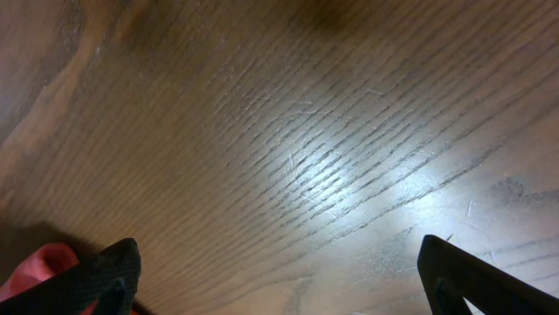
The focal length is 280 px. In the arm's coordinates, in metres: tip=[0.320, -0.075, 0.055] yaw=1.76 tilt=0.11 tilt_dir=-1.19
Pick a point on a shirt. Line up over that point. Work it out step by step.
Shirt: pixel (36, 262)
Going straight down, the gripper lands at: (291, 167)
Offset right in the picture ≈ -0.182 m
Offset up in the picture ≈ -0.085 m
Picture right, in the arm's axes = (cos(yaw), sin(yaw)) = (cos(1.76), sin(1.76)) = (-0.188, 0.982)
Picture up, in the arm's axes = (-sin(yaw), cos(yaw)) = (-0.982, -0.188)
Move = offset right × picture right + offset up × picture up = -0.182 × (-0.188, 0.982) + (-0.085) × (-0.982, -0.188) = (0.118, -0.163) m
New position = tip + move = (0.320, -0.075) + (0.118, -0.163) = (0.438, -0.238) m
Distance to move = √(0.118² + (-0.163)²) = 0.201 m
Lined up already (within 0.02 m)? 0.201 ≥ 0.02, so no
